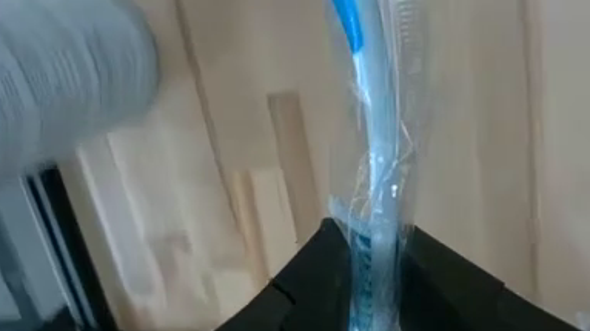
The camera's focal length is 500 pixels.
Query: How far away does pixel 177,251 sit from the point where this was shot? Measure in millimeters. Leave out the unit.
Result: 402
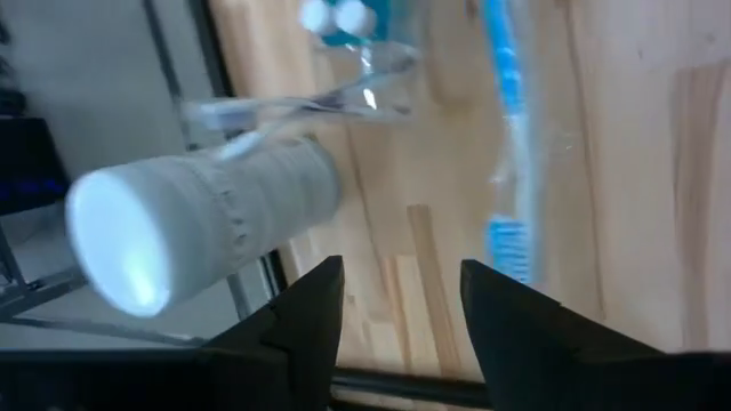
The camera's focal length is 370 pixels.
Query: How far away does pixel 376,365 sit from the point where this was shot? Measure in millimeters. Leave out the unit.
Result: 455
